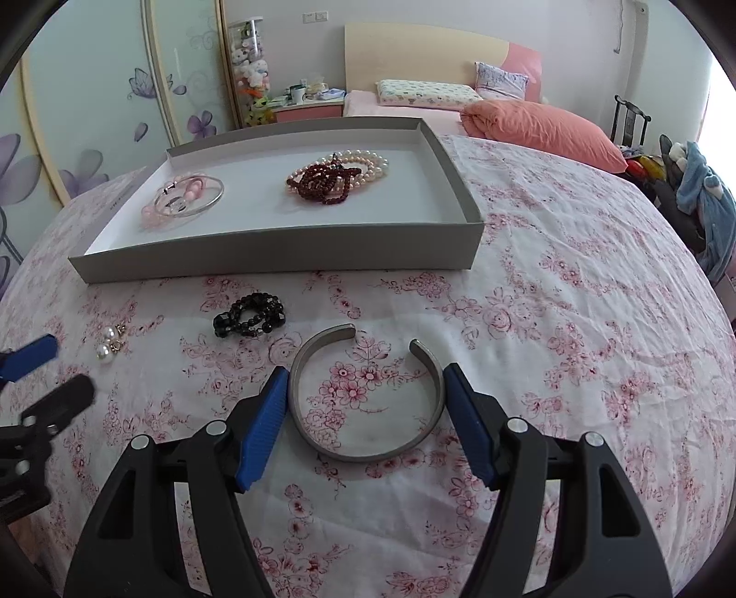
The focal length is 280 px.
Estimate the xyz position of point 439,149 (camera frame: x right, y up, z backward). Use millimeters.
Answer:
(62, 128, -214)

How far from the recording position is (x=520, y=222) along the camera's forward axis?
0.651ft

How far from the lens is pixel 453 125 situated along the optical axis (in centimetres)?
118.2

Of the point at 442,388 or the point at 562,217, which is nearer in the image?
the point at 442,388

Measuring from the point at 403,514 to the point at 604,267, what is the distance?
225 mm

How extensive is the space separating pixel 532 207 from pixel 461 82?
2051 mm

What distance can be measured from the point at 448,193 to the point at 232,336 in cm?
17.4

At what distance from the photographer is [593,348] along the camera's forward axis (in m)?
0.127

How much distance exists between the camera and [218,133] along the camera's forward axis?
1537 mm

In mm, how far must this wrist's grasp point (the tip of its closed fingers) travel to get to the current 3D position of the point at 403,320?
34

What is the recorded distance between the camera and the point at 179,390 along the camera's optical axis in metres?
0.117

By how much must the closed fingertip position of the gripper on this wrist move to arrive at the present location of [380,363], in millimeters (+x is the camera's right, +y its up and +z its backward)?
(5, 7, 0)

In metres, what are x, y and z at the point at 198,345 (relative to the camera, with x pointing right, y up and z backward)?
(-0.093, -0.026, -0.134)

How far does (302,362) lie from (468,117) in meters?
1.484

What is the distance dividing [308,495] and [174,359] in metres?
0.101

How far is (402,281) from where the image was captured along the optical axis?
160 mm

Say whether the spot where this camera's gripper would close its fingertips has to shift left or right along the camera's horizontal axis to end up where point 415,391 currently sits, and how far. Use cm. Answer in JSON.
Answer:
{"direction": "right", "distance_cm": 2.0}

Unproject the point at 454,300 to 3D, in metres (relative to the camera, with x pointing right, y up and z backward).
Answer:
(0.048, -0.001, -0.151)

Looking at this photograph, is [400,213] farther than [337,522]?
Yes

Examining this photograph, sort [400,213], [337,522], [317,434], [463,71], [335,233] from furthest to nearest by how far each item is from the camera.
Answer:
1. [463,71]
2. [400,213]
3. [335,233]
4. [317,434]
5. [337,522]

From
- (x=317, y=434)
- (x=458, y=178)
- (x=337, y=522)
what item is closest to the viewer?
(x=337, y=522)

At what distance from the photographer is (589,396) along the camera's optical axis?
11.0cm

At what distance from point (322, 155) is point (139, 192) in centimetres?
22.1

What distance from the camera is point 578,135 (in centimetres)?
76.5

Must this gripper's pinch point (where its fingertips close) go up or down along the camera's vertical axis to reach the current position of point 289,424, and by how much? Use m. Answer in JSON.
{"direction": "down", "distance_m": 0.018}

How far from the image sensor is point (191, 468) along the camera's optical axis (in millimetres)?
54

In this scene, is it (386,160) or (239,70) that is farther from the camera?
(239,70)
